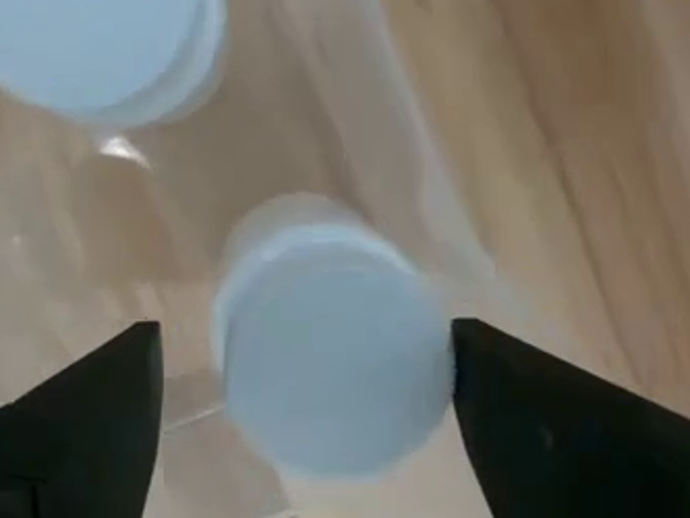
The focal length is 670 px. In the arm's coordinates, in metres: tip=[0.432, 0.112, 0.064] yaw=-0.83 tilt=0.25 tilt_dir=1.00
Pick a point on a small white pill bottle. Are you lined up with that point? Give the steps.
Small white pill bottle: at (332, 353)
Where the gripper would land: (313, 352)
Offset right in the picture ≈ 0.004 m
Offset up in the picture ≈ 0.001 m
Picture right, in the arm's axes = (cos(yaw), sin(yaw)) = (cos(-0.83), sin(-0.83)) = (0.675, -0.738)
Picture up, in the arm's axes = (-sin(yaw), cos(yaw)) = (0.738, 0.675)
Move = offset right × picture right + offset up × picture up = 0.004 × (0.675, -0.738) + 0.001 × (0.738, 0.675) = (0.003, -0.002) m
Target = tip + move = (0.432, 0.112) + (0.003, -0.002) = (0.435, 0.110) m
Length of the move = √(0.003² + (-0.002)²) = 0.004 m
Lined up (within 0.02 m)? 0.004 < 0.02, so yes
